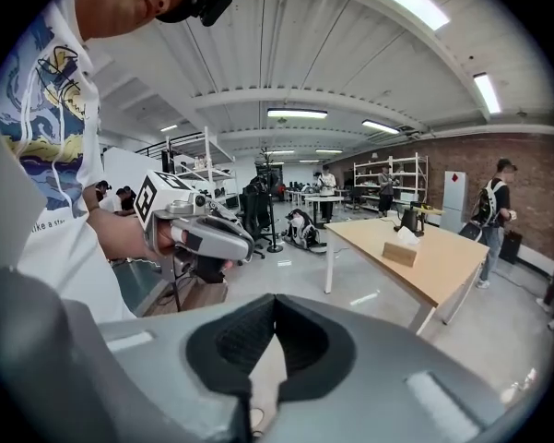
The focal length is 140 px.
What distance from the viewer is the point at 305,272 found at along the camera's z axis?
5.859ft

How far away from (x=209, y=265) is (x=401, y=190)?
17.707 ft

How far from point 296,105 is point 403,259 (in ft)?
10.883

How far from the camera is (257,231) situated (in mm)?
2117

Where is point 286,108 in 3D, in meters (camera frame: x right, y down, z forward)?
(0.172, -2.112, 2.188)

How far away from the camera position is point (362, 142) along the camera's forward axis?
14.635 ft

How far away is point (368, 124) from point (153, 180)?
154.31 inches

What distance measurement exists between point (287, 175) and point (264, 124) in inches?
86.59

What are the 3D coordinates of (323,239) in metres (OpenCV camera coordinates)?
(0.934, 0.362, 2.718)

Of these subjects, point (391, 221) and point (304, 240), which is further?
point (304, 240)

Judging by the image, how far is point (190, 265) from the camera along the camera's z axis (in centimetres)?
17.5

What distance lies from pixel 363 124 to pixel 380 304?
3.505 metres

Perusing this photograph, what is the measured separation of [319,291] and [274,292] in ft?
1.678

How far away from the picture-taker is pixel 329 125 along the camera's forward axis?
3.595 metres

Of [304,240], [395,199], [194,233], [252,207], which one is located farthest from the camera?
[395,199]

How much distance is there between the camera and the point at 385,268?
524mm

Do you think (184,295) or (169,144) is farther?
(169,144)

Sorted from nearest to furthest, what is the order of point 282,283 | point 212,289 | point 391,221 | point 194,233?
point 194,233
point 391,221
point 212,289
point 282,283

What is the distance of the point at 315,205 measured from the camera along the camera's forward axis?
3.524 m

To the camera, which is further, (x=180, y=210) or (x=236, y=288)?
(x=236, y=288)

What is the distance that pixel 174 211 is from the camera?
154 mm

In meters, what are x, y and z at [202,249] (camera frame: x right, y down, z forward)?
(-0.084, 0.031, 0.143)

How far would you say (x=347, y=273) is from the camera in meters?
1.665
